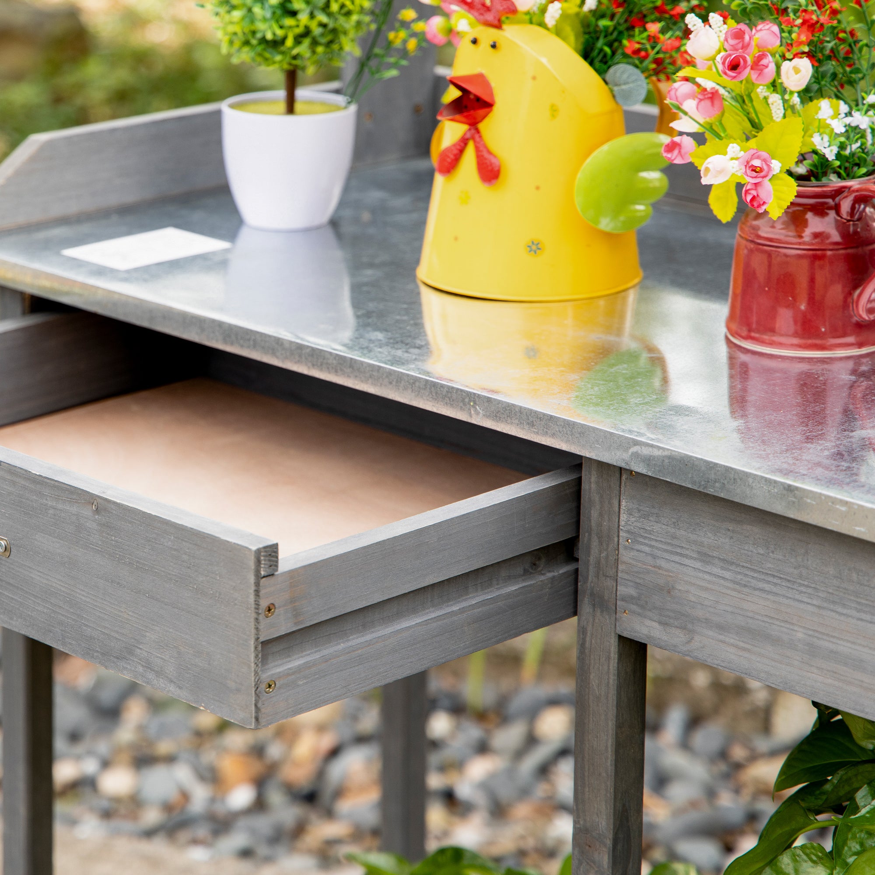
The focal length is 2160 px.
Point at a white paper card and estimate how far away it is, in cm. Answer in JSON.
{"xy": [145, 248], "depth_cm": 138.5}
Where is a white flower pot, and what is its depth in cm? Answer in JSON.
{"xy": [288, 160], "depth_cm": 143.2}
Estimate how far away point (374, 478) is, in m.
1.317
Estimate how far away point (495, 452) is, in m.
1.374
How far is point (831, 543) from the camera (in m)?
1.066
